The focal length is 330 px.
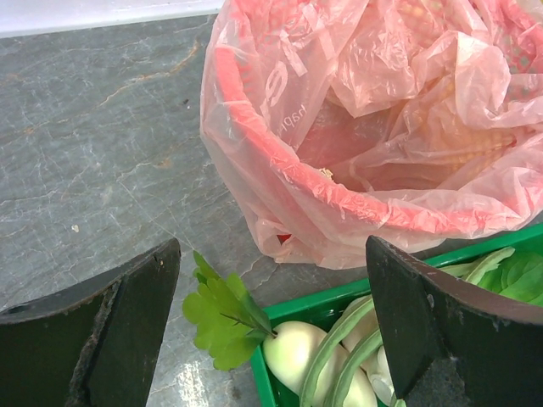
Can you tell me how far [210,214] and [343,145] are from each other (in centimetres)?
17.3

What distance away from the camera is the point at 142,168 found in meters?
0.413

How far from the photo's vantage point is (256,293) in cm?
36.5

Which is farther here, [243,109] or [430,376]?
[243,109]

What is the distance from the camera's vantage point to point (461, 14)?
0.876ft

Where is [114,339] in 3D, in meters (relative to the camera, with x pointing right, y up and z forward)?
(-0.045, -0.038, 0.092)

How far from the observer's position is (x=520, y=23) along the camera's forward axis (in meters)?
0.253

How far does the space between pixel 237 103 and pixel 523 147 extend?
0.596ft

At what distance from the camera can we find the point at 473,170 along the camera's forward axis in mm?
243

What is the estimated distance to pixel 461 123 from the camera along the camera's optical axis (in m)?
0.256

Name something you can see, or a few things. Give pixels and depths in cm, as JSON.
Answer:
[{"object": "green leaf", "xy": [222, 314], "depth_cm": 24.6}]

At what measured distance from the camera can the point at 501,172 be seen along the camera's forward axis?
0.633 feet

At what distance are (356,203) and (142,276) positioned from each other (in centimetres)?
11.0

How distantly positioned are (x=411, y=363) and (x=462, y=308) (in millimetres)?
38

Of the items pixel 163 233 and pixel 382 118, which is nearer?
pixel 382 118

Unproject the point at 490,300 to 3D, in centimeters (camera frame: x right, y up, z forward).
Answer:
(5.0, -2.2, 7.6)

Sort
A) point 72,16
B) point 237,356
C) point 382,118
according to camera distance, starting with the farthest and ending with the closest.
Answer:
1. point 72,16
2. point 382,118
3. point 237,356

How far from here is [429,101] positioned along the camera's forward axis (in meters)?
0.294
